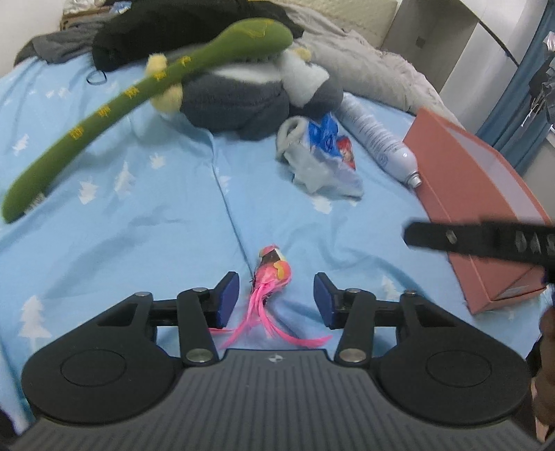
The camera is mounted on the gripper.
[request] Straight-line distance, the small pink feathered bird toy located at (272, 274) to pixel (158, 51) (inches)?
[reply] ~21.1 inches
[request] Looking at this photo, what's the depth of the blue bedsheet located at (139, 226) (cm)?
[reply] 20.5 centimeters.
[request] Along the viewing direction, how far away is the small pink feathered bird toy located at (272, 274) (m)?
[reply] 0.170 meters from the camera.
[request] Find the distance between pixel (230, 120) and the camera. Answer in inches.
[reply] It's about 12.3 inches away.
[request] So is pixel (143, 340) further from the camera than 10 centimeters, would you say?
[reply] nope
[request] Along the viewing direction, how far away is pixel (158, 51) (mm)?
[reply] 430 millimeters or so.
